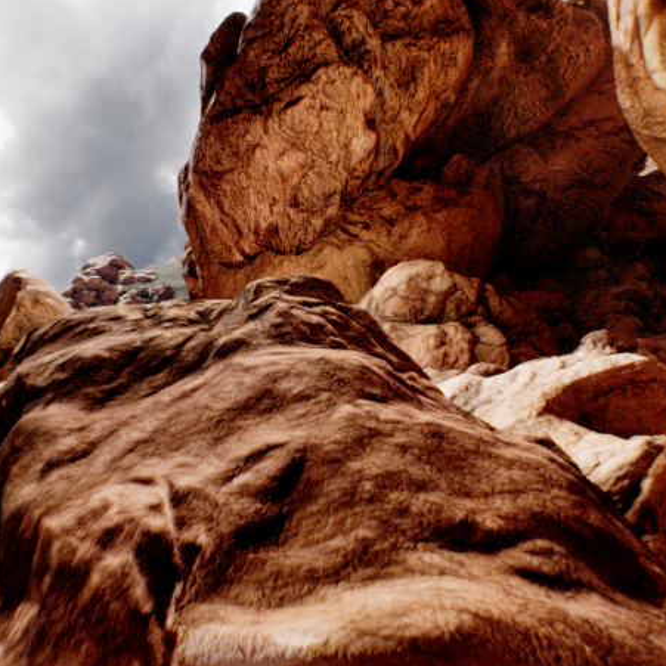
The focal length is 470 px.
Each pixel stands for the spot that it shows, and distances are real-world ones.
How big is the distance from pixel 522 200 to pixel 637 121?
1856 centimetres

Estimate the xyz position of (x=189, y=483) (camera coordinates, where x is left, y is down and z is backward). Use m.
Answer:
(2.01, 2.07, -6.51)

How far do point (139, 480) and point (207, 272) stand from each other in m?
28.9

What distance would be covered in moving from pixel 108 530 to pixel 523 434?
29.8 feet

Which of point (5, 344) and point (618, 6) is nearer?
point (618, 6)

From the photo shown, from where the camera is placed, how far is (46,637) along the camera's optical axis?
5.59 m

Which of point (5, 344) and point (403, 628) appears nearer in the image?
point (403, 628)

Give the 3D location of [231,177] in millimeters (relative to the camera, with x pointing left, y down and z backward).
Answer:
(6627, -10009, -29178)

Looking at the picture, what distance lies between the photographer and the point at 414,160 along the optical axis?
115ft

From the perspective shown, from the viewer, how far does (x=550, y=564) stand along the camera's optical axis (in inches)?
243

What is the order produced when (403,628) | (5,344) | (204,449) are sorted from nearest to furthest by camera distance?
(403,628) < (204,449) < (5,344)

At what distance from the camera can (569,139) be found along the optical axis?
35.3 m

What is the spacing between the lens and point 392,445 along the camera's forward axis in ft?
24.2

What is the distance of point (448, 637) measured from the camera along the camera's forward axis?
4490 millimetres

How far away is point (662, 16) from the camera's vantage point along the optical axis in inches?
627

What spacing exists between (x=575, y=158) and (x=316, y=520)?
37.2 metres

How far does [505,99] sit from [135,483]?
3392cm

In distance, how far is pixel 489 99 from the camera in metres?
32.1

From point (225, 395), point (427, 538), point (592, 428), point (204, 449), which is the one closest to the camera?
point (427, 538)

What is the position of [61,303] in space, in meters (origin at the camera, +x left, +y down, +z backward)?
(16.40, -1.80, -26.65)

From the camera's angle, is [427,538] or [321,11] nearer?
[427,538]

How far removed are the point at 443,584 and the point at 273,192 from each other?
27.2 m

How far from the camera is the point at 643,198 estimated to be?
144ft
